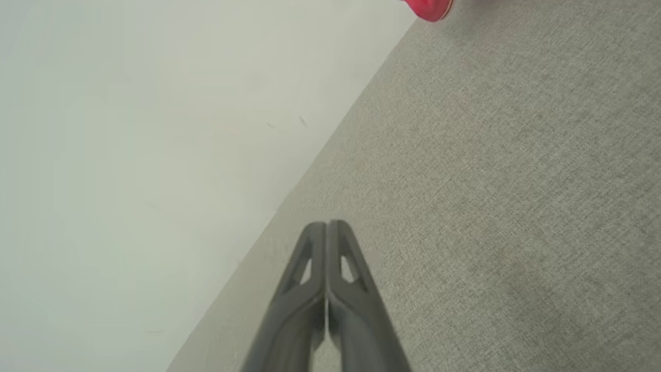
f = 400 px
Find the depth of pixel <158, 30>. Use cm. Round it. Just the number.
57
how far away is pixel <622, 251> from the camera in this shot
Use cm. Round it. Just the number.
14
Between pixel <108, 257> and pixel <5, 115>, what's closest to the camera?
pixel <5, 115>
If you measured straight from pixel <108, 257> to pixel <5, 115> with a ruler, what would you get? Use cm. Round it. Just the number.
27
Report the depth value at pixel <481, 317>. Use cm. Round it. Just the number.
17
I'm checking: pixel <104, 124> further than 28 cm from the camera?
yes
how far away is pixel <465, 243> from the camera in this shot
Use cm. Round it. Just the number.
20
